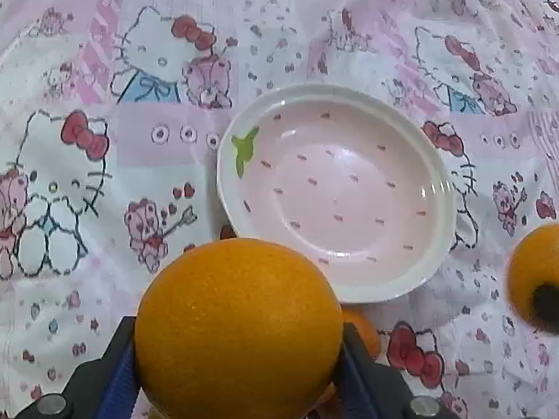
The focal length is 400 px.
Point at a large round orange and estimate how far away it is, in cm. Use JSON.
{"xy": [239, 325], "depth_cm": 9.0}
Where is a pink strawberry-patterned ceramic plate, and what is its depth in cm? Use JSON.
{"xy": [322, 170], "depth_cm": 32.7}
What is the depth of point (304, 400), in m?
0.10
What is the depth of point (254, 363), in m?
0.09
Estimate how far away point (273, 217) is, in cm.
30.2
